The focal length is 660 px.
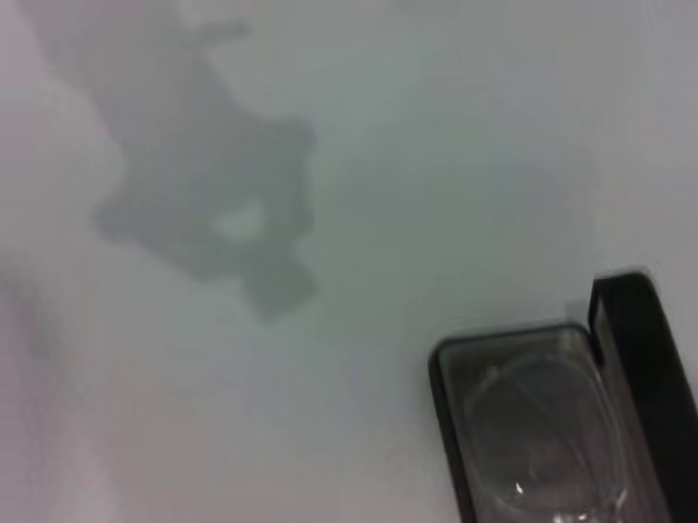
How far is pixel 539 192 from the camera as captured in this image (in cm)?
30.7

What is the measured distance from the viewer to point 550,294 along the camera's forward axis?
0.288 meters

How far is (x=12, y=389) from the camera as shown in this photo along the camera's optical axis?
0.799 ft

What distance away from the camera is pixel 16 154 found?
0.914 ft

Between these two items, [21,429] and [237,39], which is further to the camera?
[237,39]

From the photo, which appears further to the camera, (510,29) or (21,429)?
(510,29)

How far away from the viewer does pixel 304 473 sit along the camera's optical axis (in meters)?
0.248

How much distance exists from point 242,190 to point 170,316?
0.064 m

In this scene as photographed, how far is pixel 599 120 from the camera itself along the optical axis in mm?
325

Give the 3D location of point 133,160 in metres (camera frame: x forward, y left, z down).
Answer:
(0.285, 0.096, -0.044)

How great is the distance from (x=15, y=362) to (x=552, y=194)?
235 millimetres

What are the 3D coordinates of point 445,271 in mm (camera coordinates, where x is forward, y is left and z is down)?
(287, -39, 4)

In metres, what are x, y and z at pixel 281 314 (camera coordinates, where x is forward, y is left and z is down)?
(0.270, 0.030, 0.021)

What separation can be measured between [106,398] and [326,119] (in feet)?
0.503

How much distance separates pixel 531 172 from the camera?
310mm

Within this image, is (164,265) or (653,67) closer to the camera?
(164,265)

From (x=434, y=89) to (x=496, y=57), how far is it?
3.8 centimetres

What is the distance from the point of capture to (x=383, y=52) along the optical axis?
0.323 meters

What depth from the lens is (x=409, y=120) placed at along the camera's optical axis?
313 mm

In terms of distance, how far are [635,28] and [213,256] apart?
24.6 centimetres

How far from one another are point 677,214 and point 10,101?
0.303 metres
